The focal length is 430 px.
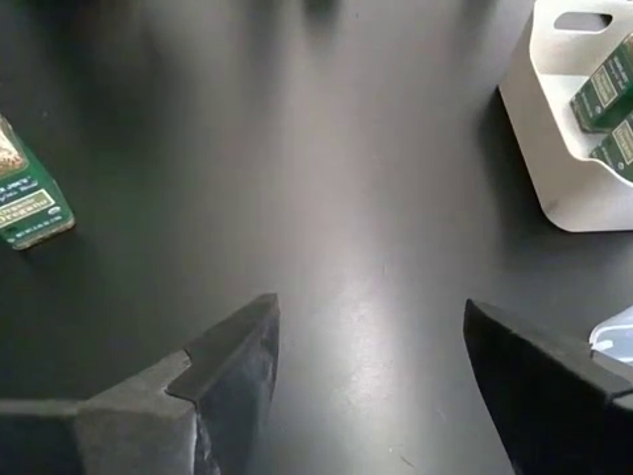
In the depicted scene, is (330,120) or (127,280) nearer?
(127,280)

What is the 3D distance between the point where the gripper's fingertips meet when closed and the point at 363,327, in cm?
19.4

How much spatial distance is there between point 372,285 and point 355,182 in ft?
0.293

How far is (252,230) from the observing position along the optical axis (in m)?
0.321

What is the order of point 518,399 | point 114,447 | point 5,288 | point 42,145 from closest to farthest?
point 114,447 → point 518,399 → point 5,288 → point 42,145

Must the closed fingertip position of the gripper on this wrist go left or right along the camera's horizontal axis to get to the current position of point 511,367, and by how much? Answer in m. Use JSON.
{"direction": "right", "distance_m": 0.021}

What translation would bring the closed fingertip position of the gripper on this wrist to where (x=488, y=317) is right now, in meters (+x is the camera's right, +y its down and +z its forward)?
(0.020, -0.002, -0.020)

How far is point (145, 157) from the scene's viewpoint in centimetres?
33.9

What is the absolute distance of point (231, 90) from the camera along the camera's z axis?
0.379 meters

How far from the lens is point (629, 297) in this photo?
13.00 inches

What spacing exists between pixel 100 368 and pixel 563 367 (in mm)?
273

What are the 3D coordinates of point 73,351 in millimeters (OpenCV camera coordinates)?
(-151, 71, 271)

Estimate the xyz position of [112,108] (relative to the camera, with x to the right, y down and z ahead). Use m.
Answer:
(-0.166, -0.105, 0.356)

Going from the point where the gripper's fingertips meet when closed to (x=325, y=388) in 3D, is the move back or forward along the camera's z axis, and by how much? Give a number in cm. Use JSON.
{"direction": "forward", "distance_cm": 16.8}

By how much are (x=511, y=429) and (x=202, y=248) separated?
0.261 m

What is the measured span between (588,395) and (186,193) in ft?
1.012

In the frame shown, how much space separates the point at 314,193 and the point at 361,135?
0.246 feet

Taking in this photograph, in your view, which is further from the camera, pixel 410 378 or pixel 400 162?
pixel 400 162

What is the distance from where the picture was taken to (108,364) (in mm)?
270

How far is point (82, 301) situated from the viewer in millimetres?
285

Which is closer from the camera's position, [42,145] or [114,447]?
[114,447]

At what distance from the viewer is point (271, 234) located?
0.321m

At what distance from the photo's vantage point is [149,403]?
2.25 inches

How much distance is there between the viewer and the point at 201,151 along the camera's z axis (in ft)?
1.139

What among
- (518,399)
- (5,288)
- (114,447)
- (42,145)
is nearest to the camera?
(114,447)

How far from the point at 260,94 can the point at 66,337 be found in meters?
0.242

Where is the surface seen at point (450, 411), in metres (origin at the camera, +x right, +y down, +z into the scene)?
(0.089, 0.115, 0.278)
